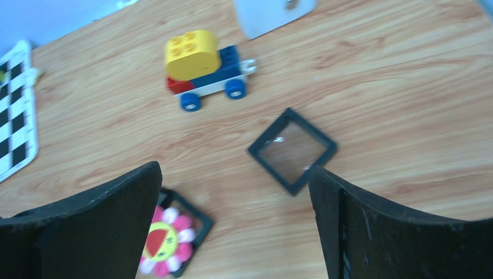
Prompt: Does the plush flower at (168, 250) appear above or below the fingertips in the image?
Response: below

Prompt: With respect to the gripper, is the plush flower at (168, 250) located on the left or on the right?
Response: left

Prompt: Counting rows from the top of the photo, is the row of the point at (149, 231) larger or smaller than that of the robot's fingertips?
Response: larger

